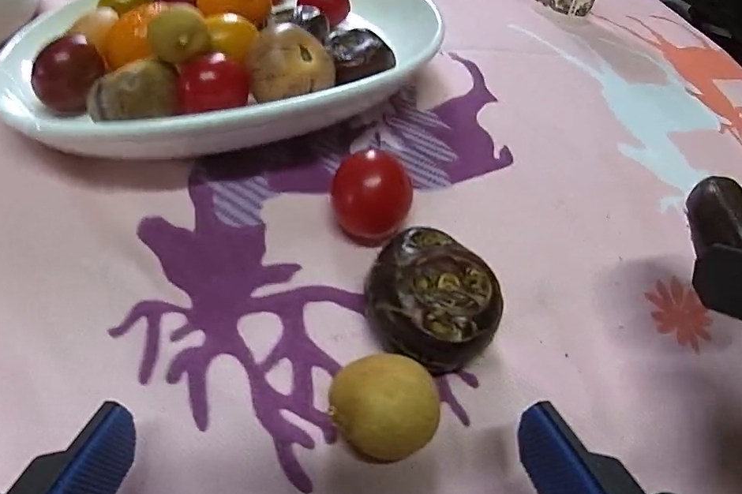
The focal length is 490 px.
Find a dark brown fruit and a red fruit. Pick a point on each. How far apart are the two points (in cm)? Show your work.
Dark brown fruit: at (432, 298), depth ≈ 12.9 cm
Red fruit: at (371, 192), depth ≈ 15.6 cm
Difference in the image plane ≈ 3.6 cm
Depth difference = 15.6 - 12.9 = 2.7 cm
Total distance = sqrt(difference in the image plane^2 + depth difference^2) = sqrt(3.6^2 + 2.7^2) = 4.5 cm
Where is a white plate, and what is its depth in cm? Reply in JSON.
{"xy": [388, 6], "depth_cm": 27.4}
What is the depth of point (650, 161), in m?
0.211
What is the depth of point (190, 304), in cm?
15.1
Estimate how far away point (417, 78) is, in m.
0.249
